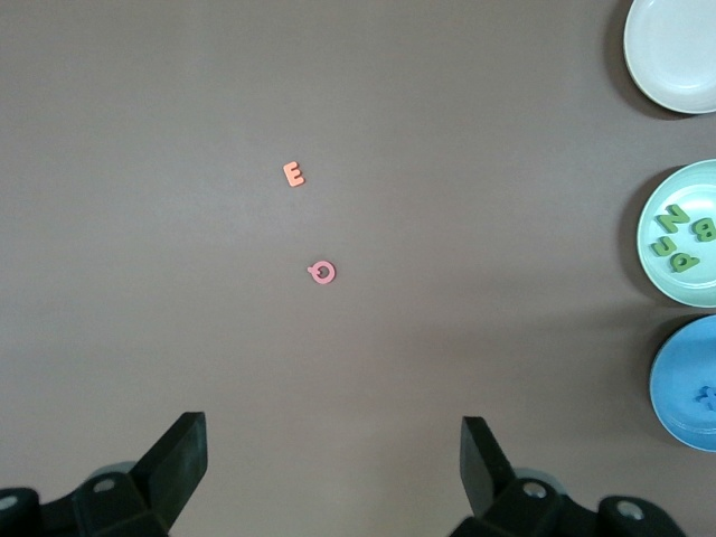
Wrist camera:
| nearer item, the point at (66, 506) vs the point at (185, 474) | point at (66, 506) |
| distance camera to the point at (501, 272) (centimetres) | 61 |
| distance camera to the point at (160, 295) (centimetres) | 64 |
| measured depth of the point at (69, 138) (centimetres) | 62 |
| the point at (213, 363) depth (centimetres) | 64 |
